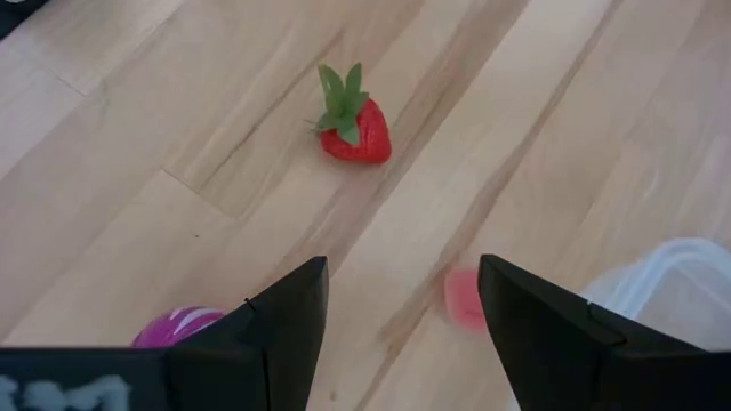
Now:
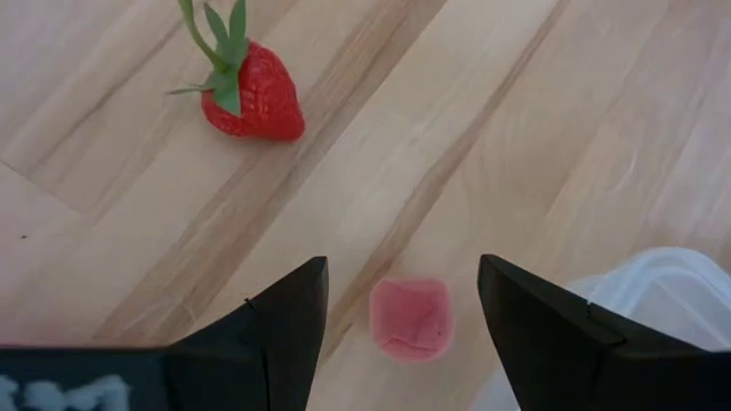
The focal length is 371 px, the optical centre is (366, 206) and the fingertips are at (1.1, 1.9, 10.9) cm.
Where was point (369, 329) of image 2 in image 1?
[446, 308]
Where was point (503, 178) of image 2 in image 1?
[546, 188]
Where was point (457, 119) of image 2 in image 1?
[507, 143]
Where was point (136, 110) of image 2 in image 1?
[270, 141]
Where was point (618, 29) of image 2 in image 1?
[642, 59]
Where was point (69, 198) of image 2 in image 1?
[225, 208]
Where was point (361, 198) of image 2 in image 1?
[434, 205]
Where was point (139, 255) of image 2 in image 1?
[274, 249]
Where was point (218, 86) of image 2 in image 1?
[339, 126]
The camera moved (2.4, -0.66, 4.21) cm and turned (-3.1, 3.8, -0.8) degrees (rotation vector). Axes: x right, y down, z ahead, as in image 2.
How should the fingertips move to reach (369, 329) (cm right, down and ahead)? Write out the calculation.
Match in image 1: (446, 308)
Lens distortion: small
Without the rotation = (446, 308) rotated by (3.1, -3.8, 0.8) degrees = (418, 287)
Disparity in x = 418 - 369 = 49 px
Pixels from centre = 418 - 366 = 52 px
Depth = (focal length × move right - pixels from centre × move ahead) / disparity = (371 × 2.4 - 52 × 4.21) / 49 = (890.4 - 218.92) / 49 = 671.48 / 49 = 13.7 cm
Right of the camera = (x - centre x) × depth / focal length = (369 - 366) × 13.7 / 371 = 0.1 cm
Down from the camera = (y - centre y) × depth / focal length = (329 - 206) × 13.7 / 371 = 4.5 cm
From the fingertips = (right, down, depth) - fingertips = (0.1, 4.5, 13.7) - (1.1, 1.9, 10.9) = (-1.0, 2.6, 2.8) cm
Between the fingers? no
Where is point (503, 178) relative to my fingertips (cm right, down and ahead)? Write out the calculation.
Match in image 1: (546, 188)
Lens distortion: small, but the point shifts too little to triangulate reliably
Depth ≈ 16.1 cm
Right of the camera = (x - centre x) × depth / focal length = (503 - 366) × 16.1 / 371 = 5.9 cm
Down from the camera = (y - centre y) × depth / focal length = (178 - 206) × 16.1 / 371 = -1.2 cm
From the fingertips = (right, down, depth) - fingertips = (5.9, -1.2, 16.1) - (1.1, 1.9, 10.9) = (4.8, -3.1, 5.2) cm
Between the fingers? no
